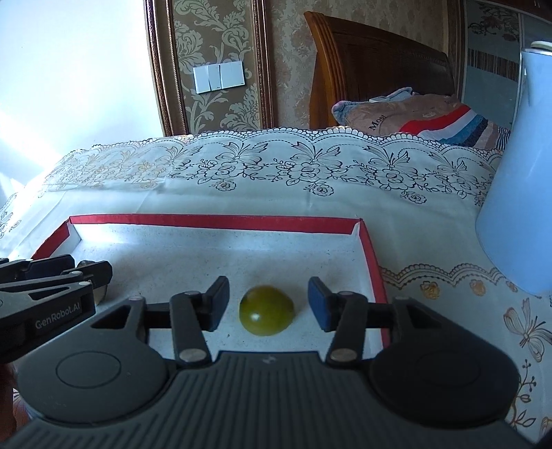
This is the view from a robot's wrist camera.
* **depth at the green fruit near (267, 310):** 15 centimeters
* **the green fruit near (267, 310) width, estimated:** 3 centimeters
